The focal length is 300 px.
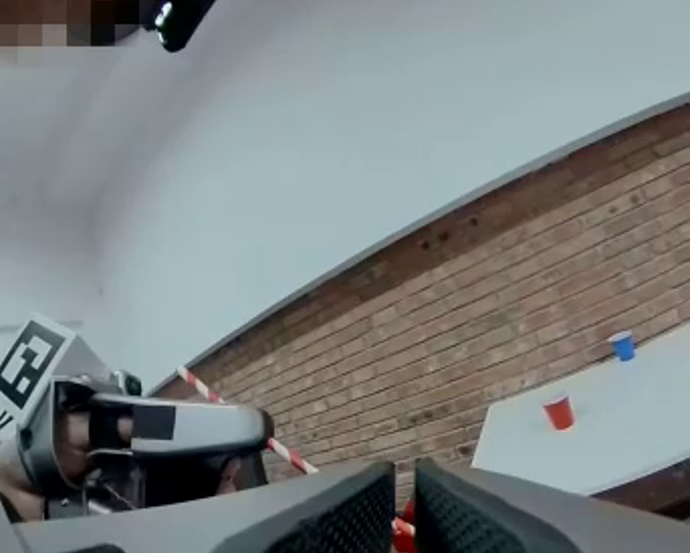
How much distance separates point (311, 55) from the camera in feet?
4.195

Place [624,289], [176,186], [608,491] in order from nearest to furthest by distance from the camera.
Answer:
[608,491]
[624,289]
[176,186]

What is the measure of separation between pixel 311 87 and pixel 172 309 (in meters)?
1.371

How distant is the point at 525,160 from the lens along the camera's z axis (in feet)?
2.769

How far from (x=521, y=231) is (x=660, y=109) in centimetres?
67.8

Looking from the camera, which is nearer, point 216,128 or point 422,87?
point 422,87

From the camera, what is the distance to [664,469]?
10.09 inches

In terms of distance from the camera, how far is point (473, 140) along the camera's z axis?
93.0 cm

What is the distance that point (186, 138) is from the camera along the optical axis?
1.677 m

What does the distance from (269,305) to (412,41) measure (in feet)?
4.043

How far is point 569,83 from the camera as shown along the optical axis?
2.543ft

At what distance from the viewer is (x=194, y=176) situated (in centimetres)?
161.5

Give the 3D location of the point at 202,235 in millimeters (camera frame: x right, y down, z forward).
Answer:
(-735, -219, 1560)

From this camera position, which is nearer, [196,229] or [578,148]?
[578,148]

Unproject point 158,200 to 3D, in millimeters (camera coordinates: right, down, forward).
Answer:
(-1162, -479, 1810)

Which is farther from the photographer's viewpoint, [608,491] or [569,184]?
[569,184]

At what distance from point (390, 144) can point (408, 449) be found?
1.200 meters

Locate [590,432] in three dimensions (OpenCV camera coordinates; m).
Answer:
(0.529, 0.339, 0.481)

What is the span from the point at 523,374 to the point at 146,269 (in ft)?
7.088

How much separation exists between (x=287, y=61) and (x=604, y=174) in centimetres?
144.0

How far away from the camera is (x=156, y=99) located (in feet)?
6.218

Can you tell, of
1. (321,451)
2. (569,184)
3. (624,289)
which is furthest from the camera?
(321,451)

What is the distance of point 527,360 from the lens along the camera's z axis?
912mm
